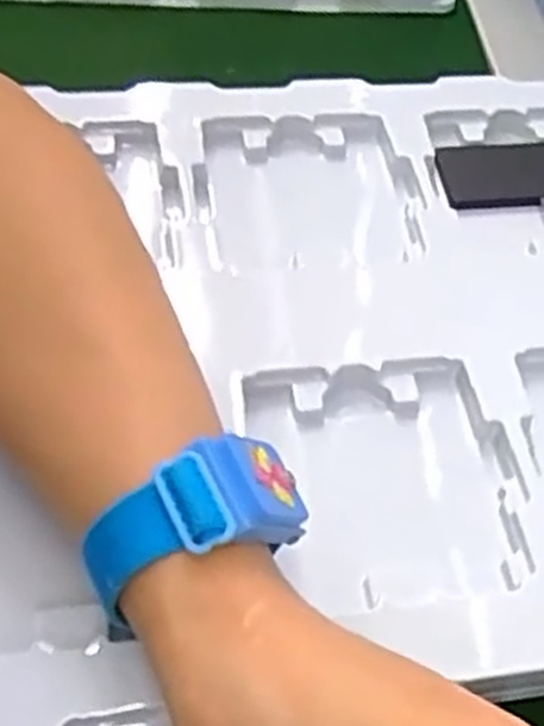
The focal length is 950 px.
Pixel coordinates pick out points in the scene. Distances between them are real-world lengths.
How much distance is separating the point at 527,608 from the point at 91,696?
5.15 inches

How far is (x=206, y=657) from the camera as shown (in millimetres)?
213

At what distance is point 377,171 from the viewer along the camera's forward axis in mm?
416

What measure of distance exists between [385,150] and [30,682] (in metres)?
0.27

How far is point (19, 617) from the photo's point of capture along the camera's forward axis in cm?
27.8

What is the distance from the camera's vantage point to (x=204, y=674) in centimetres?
21.1

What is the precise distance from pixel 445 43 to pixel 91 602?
1.210 ft

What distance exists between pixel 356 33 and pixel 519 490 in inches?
11.84

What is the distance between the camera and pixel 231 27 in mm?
507

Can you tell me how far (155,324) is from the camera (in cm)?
27.7

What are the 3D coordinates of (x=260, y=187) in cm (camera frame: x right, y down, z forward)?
(-0.5, -7.6, 41.5)

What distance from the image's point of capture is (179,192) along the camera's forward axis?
398mm

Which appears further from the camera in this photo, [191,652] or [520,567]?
[520,567]

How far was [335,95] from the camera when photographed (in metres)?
0.43

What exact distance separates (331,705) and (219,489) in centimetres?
5.7

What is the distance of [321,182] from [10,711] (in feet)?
0.83

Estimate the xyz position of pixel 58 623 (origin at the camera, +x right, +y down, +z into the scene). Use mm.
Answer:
(-61, 75, 275)

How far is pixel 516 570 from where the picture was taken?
296 millimetres

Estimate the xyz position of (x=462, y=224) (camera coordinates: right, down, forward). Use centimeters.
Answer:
(8.0, -5.8, 39.5)
